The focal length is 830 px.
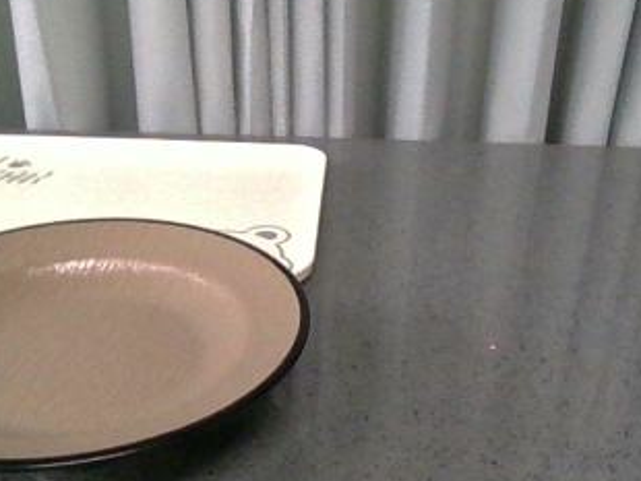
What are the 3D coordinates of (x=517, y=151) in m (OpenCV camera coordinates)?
(0.189, -0.083, 0.805)

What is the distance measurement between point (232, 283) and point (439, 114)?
17.66 inches

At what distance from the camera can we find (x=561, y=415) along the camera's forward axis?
15.93 inches

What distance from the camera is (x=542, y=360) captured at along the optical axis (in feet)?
1.485

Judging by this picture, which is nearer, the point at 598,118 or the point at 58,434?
the point at 58,434

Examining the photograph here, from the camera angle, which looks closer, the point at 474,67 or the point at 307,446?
the point at 307,446

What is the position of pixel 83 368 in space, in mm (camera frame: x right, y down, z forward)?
(-115, 63, 397)

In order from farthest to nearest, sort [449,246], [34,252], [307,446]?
1. [449,246]
2. [34,252]
3. [307,446]

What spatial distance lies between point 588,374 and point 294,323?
168 millimetres

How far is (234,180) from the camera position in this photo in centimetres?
70.0

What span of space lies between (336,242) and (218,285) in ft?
0.543

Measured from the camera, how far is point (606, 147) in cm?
82.1

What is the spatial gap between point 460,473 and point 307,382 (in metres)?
0.101

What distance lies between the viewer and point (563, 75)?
32.69 inches

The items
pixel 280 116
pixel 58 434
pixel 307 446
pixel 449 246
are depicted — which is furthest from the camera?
pixel 280 116

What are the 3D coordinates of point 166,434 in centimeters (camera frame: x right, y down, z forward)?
(-5.9, 7.5, 30.9)

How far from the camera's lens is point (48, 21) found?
2.565 feet

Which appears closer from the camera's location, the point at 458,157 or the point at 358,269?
the point at 358,269

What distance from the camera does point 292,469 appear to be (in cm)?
36.1

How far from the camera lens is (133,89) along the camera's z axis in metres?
0.844

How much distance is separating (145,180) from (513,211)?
0.993ft

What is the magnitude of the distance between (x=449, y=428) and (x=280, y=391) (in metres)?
0.089

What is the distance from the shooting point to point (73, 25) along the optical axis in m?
0.799
